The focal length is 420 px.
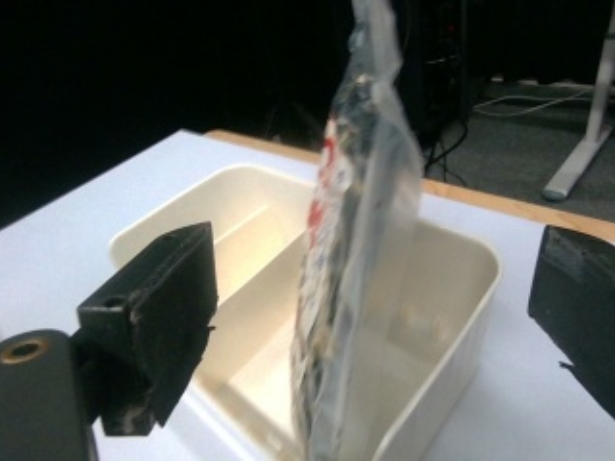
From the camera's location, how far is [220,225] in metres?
0.350

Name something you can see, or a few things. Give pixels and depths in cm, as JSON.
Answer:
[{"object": "tray", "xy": [464, 275], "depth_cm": 23.6}, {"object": "bag", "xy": [358, 239], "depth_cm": 12.6}]

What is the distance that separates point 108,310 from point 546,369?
0.863 feet

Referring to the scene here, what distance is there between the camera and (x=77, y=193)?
22.99 inches

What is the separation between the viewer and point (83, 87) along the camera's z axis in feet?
3.521

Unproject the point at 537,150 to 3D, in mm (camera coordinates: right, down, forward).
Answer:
(862, -300, 1512)

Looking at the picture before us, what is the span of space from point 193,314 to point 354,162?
75 mm

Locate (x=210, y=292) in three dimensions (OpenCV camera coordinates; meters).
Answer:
(-0.021, 0.014, 0.093)

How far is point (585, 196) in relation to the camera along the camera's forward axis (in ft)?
4.148

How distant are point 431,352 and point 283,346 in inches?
4.08

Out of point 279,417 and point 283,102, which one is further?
point 283,102

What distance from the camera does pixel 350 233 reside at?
13.5cm

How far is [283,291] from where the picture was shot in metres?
0.296

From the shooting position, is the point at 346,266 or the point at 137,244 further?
the point at 137,244

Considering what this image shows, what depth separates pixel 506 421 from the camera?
0.229 m

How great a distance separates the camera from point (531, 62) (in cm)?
183.3

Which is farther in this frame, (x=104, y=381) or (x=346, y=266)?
(x=346, y=266)

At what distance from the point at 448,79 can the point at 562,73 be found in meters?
0.569
